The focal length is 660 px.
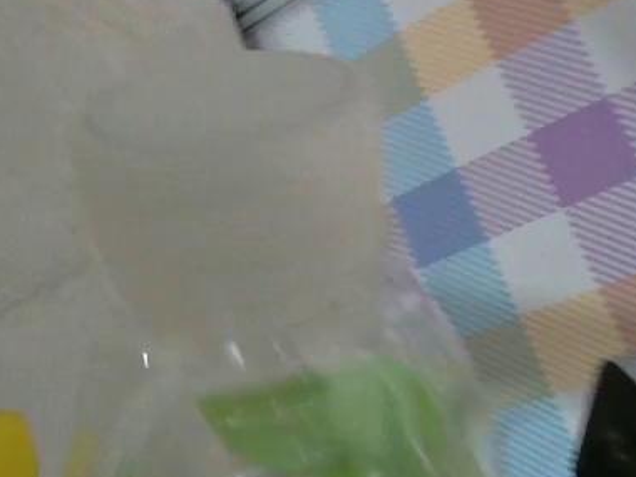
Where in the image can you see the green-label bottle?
(307, 454)

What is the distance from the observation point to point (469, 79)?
28.09 inches

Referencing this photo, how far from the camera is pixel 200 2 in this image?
2.391 feet

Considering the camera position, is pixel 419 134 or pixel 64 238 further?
pixel 419 134

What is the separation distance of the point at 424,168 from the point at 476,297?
0.156m

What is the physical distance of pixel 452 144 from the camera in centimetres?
72.6

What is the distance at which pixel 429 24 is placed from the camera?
2.406 feet

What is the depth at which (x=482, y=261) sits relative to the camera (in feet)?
2.347

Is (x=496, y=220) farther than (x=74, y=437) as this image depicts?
Yes

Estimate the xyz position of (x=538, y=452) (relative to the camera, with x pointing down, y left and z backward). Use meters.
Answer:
(0.226, -0.233, -0.693)

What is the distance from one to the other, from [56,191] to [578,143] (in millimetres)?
497

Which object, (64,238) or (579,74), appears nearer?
(64,238)

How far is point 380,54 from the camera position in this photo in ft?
2.505

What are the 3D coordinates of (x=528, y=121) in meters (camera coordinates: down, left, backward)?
(-0.125, -0.225, -0.685)

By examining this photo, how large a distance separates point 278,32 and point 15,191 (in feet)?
1.583

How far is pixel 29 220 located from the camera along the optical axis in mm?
433

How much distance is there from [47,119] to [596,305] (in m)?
0.534

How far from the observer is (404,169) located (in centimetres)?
75.6
